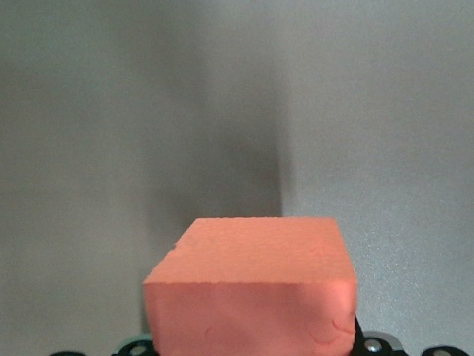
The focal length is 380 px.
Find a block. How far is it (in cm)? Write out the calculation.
Location: (251, 301)
Endpoints: (147, 310), (355, 310)
Apparent size = 355 − 147 = 208 px
Physical size ≈ 6.1 cm
Depth = focal length × physical size / apparent size = 380 × 6.1 / 208 = 11.1 cm
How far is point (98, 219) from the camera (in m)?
0.23
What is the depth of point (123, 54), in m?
0.22
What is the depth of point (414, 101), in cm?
23.5
